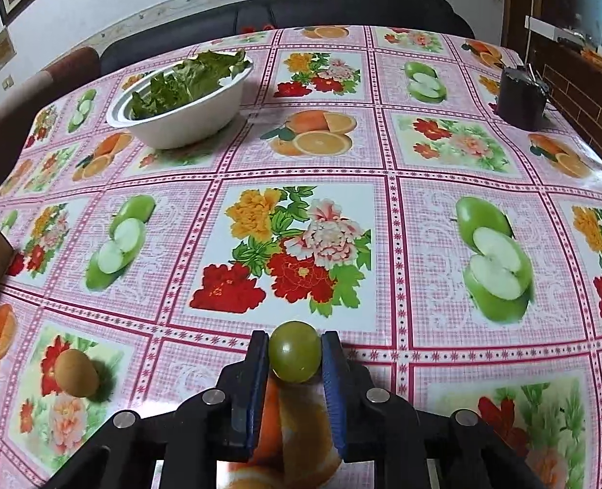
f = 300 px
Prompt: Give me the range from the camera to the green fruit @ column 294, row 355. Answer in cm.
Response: About 10.9 cm

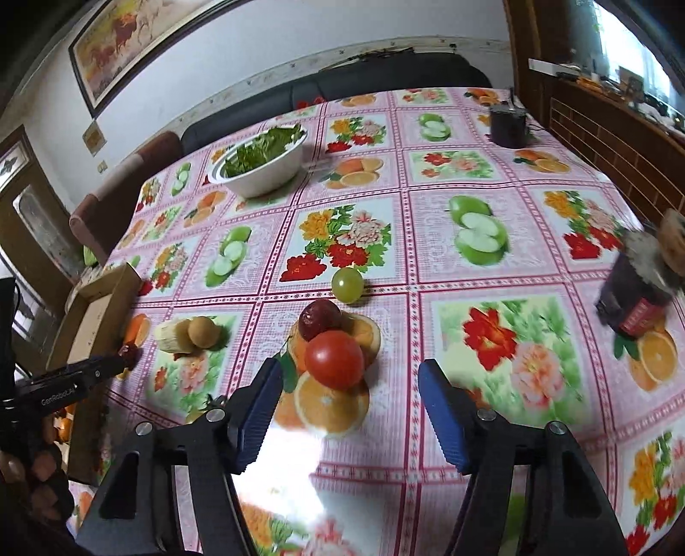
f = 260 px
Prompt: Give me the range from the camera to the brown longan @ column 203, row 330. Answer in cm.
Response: About 18.0 cm

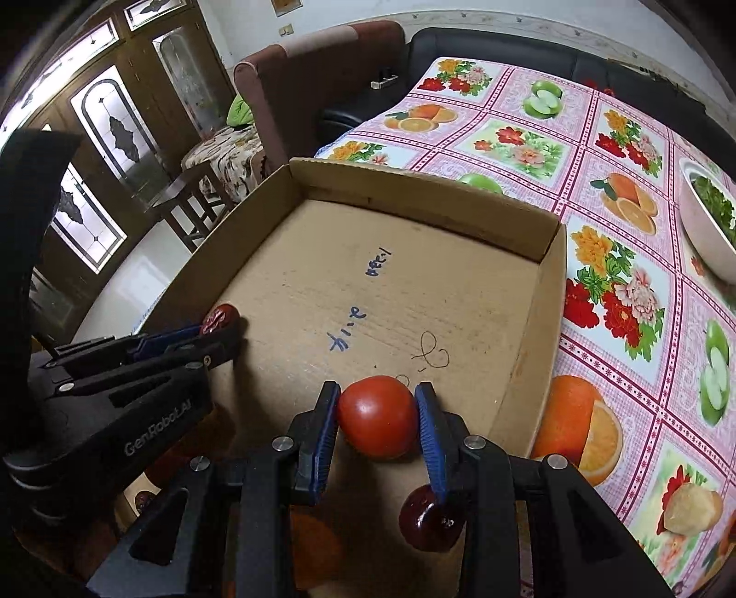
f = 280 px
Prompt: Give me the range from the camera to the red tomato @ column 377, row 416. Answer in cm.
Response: About 9.8 cm

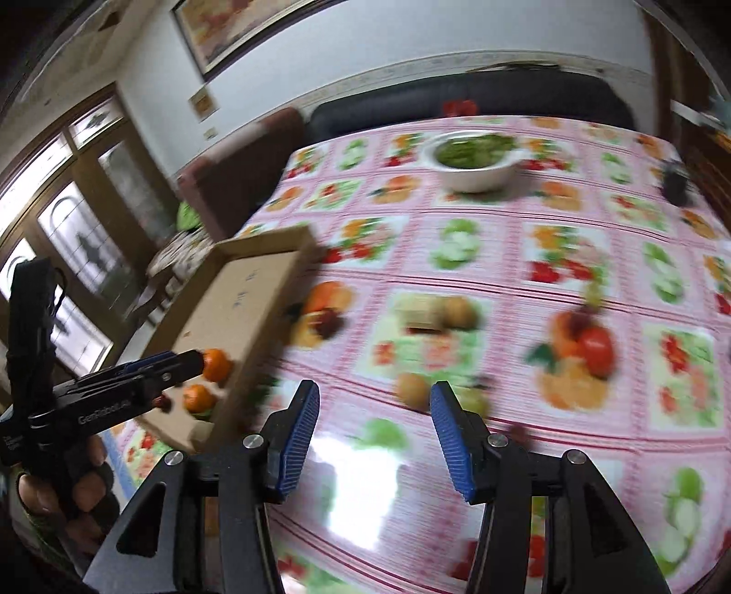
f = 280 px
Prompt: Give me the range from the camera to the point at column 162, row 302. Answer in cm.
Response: About 143.7 cm

